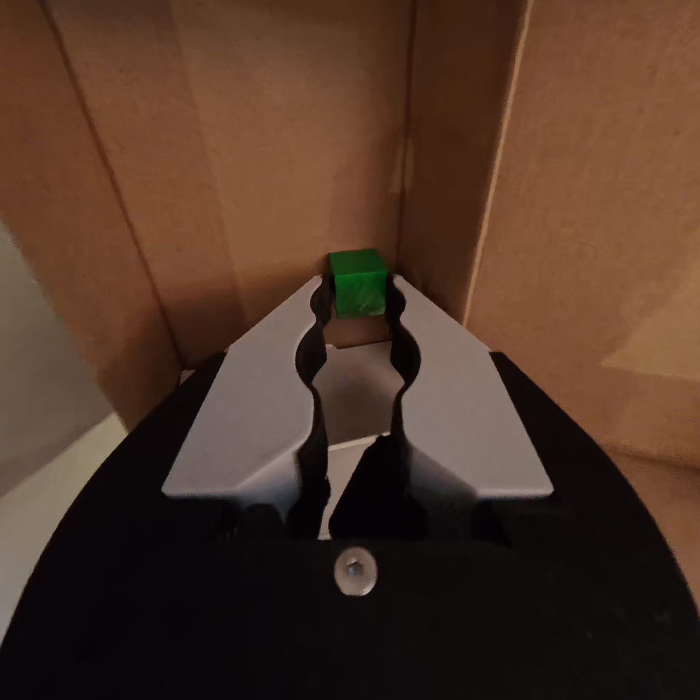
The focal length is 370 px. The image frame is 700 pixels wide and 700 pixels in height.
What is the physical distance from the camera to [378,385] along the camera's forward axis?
161mm

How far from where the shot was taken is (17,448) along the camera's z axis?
0.186m

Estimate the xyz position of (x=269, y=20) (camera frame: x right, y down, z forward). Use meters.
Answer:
(-0.023, -0.097, 0.099)

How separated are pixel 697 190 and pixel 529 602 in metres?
0.091

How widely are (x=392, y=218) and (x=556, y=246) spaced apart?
68mm

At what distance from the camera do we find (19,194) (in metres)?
0.079

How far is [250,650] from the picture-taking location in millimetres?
47

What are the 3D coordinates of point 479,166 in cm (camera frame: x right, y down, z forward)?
(3.4, -4.9, 9.1)

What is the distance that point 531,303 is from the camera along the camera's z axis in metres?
0.108

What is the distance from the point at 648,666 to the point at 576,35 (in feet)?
0.337

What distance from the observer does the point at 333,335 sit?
17.7 centimetres

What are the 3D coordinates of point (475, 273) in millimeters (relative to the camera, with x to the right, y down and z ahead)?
(37, -23, 106)

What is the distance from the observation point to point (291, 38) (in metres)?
0.103

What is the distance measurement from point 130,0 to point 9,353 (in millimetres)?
136

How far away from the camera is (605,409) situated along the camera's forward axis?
121 mm

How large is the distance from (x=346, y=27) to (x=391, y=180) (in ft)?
0.161

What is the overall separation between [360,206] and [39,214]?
0.317 ft

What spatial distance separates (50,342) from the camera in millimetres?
154
